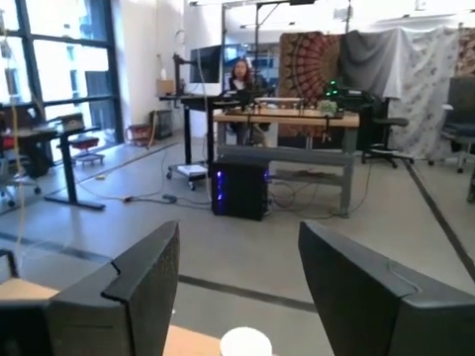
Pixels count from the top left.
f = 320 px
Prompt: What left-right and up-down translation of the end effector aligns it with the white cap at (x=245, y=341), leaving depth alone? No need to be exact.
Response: The horizontal and vertical correction to target the white cap at (x=245, y=341) is 1 cm to the right and 8 cm down.

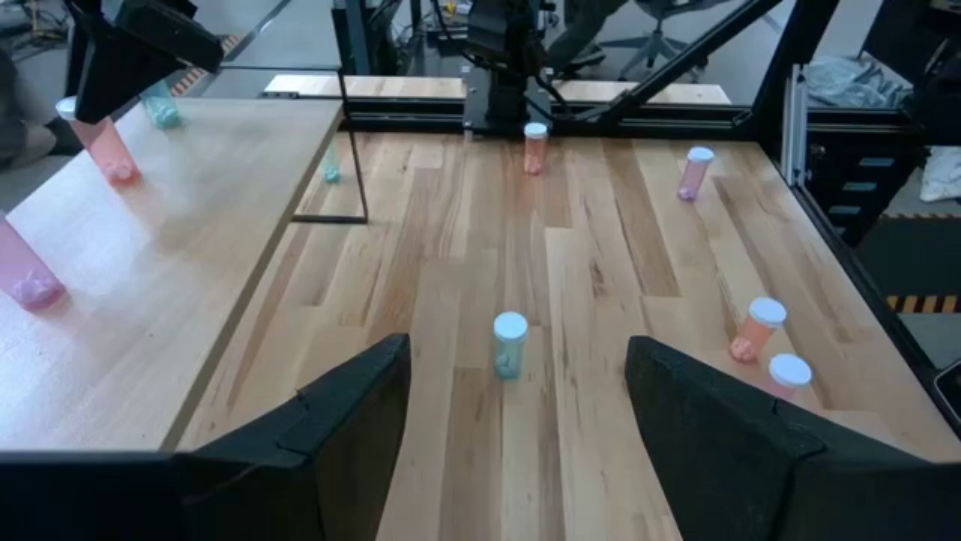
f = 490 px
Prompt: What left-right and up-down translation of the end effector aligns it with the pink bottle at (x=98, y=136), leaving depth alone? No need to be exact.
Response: The horizontal and vertical correction to target the pink bottle at (x=98, y=136) is 29 cm to the left and 3 cm up.

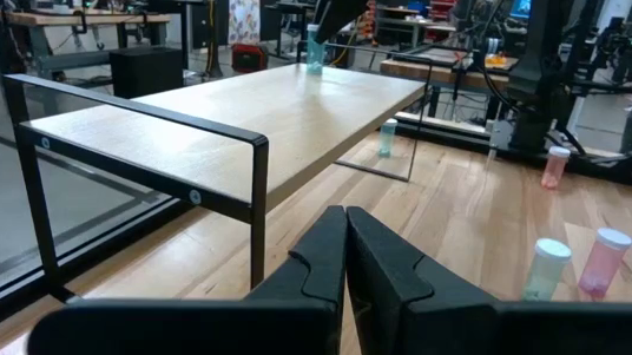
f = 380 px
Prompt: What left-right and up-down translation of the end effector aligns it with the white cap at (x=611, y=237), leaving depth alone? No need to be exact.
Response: The horizontal and vertical correction to target the white cap at (x=611, y=237) is 25 cm to the right and 13 cm down.

